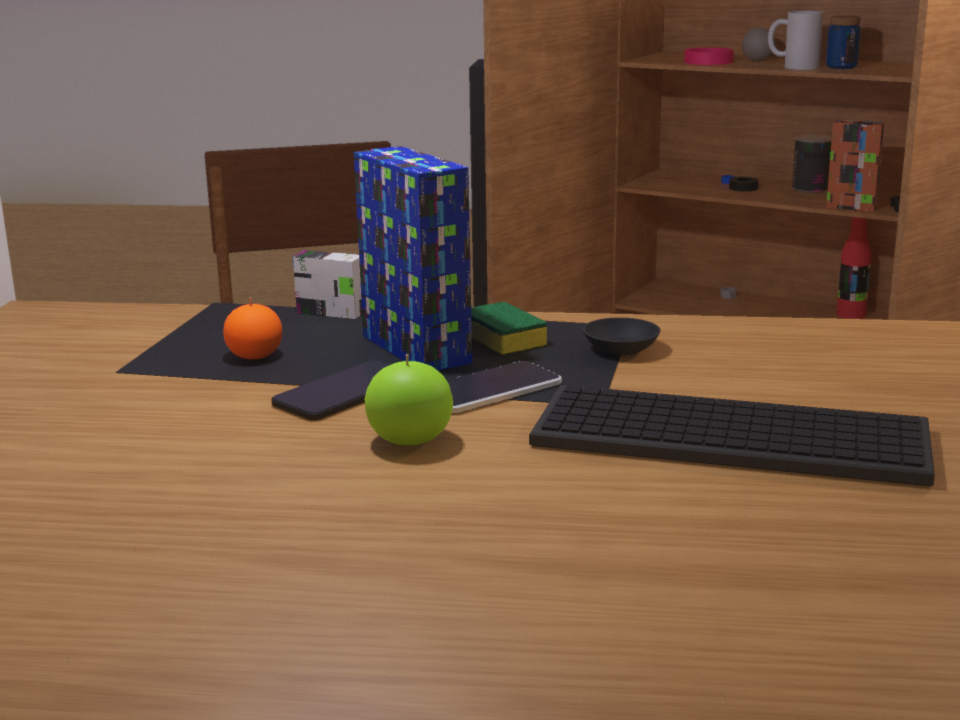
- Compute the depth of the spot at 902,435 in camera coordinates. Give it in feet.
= 3.7
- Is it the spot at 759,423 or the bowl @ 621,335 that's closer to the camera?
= spot at 759,423
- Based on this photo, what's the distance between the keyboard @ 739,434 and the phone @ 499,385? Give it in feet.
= 0.9
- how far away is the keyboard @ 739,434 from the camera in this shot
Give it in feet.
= 3.8
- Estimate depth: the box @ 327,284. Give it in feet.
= 5.1
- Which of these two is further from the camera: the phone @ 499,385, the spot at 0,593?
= phone @ 499,385
